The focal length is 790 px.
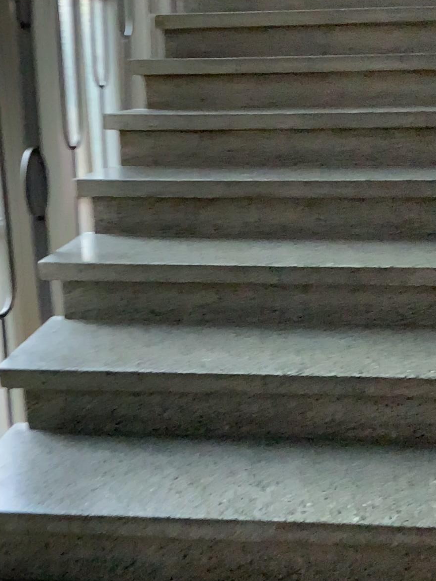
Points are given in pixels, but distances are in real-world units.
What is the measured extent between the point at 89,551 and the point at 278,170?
1222mm

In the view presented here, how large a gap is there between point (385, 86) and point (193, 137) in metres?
0.66

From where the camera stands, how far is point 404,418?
5.29 feet

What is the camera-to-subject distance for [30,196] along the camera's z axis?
7.97 feet

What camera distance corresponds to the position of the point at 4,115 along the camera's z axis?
8.56ft

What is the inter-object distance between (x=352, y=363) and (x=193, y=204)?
72cm

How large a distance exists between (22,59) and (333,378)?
1.47 meters

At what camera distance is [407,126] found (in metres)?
2.36

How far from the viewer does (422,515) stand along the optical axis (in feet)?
4.49

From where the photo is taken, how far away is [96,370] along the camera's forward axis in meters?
1.66

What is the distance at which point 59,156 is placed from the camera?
239 cm

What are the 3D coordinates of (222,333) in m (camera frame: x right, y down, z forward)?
(0.01, 0.10, 1.86)

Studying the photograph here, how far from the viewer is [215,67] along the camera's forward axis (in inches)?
111

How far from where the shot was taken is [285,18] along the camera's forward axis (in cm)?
308

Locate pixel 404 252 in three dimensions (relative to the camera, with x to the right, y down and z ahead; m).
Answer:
(0.47, -0.10, 1.96)

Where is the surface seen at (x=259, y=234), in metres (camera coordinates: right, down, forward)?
(0.11, -0.15, 2.14)

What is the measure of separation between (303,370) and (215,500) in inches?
14.3
